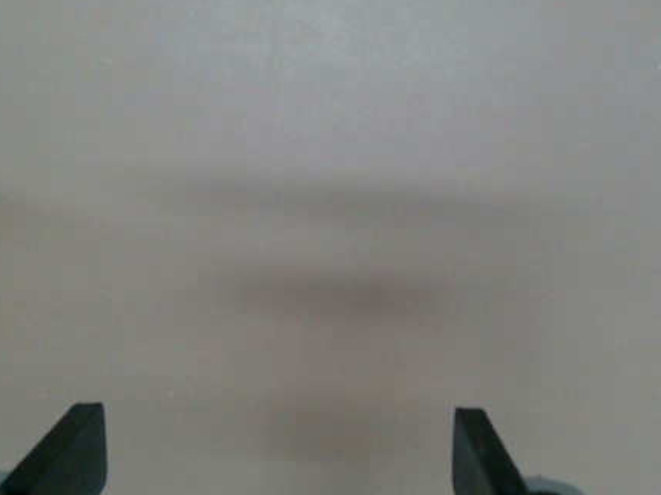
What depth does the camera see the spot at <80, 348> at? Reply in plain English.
The spot at <80, 348> appears at a camera distance of 60.3cm.
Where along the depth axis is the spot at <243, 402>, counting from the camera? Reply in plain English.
Relative to the camera, the spot at <243, 402> sits at a depth of 61.8cm.
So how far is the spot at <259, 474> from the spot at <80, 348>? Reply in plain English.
Taking depth into account, the spot at <259, 474> and the spot at <80, 348> are 21.8cm apart.
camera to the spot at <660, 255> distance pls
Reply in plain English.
Looking through the camera, the spot at <660, 255> is about 58.3cm away.
